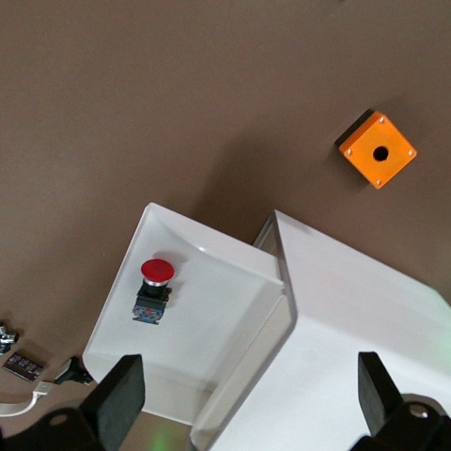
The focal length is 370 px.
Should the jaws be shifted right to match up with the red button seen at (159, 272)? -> No.
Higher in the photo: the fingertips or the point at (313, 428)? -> The fingertips.
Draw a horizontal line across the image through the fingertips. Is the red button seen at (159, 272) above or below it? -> Above.
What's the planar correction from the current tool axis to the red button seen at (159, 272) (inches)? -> left 4.9 and down 0.9
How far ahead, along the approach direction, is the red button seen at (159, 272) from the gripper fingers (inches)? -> 10.4
